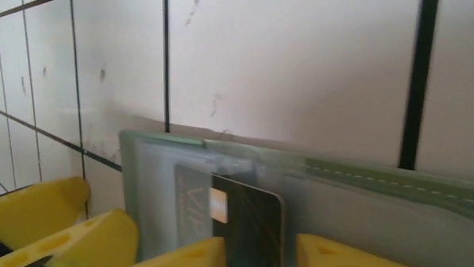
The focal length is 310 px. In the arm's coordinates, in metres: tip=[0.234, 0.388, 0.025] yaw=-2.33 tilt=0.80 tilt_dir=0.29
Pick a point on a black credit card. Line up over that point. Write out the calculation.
Black credit card: at (216, 205)
Spot straight below the gripper: (275, 244)
Error right in the picture ≈ -0.029 m
Error up in the picture ≈ 0.007 m
Picture right, in the arm's axes = (cos(yaw), sin(yaw)) = (cos(-2.33), sin(-2.33)) = (-0.688, -0.725)
Picture up, in the arm's axes = (-sin(yaw), cos(yaw)) = (0.725, -0.688)
Move = error right × picture right + error up × picture up = -0.029 × (-0.688, -0.725) + 0.007 × (0.725, -0.688) = (0.025, 0.016) m
Target = tip + move = (0.234, 0.388) + (0.025, 0.016) = (0.259, 0.404) m
Distance to move = √(0.025² + 0.016²) = 0.030 m
Lined up to begin with (within 0.02 m)? 0.030 ≥ 0.02, so no
